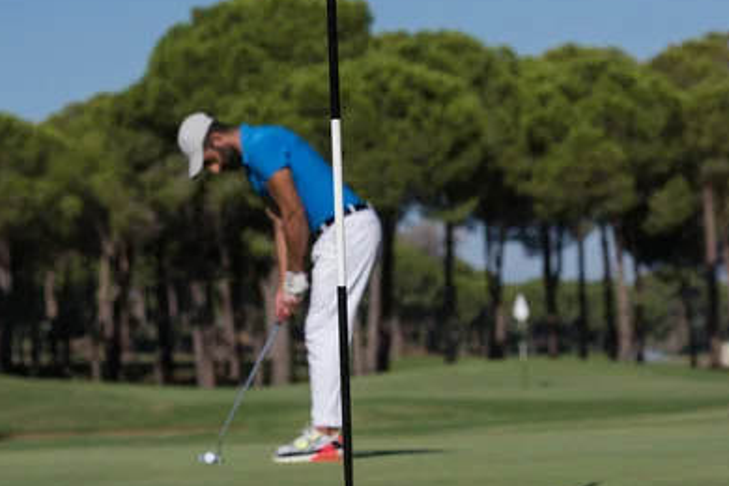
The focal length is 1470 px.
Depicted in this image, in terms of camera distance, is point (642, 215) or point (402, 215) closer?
point (402, 215)

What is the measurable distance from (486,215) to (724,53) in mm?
20019

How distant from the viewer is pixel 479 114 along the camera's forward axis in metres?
49.9

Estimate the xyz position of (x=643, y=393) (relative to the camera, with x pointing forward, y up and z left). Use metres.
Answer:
(34.39, -3.50, -6.50)

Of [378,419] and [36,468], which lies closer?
[36,468]

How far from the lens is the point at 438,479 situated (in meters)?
8.69

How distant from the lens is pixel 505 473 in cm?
901

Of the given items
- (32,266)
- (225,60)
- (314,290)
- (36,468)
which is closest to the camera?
(314,290)

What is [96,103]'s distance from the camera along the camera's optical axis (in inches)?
2859

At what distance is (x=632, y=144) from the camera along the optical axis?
56576 mm

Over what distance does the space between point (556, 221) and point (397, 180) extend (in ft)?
38.3

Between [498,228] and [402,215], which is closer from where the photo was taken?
[402,215]

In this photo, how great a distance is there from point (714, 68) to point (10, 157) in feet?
106

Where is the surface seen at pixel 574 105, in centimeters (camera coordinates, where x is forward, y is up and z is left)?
(5719, 530, -811)

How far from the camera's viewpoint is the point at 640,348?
6216 cm

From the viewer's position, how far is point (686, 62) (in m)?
69.5

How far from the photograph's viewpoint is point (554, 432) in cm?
1845

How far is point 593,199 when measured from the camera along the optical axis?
55071 mm

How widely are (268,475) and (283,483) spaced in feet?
2.11

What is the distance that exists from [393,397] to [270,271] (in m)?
29.2

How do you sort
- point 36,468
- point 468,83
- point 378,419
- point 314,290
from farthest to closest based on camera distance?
1. point 468,83
2. point 378,419
3. point 36,468
4. point 314,290

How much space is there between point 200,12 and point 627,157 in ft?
54.8

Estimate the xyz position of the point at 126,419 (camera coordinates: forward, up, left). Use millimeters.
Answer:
(33299, -4026, 5431)
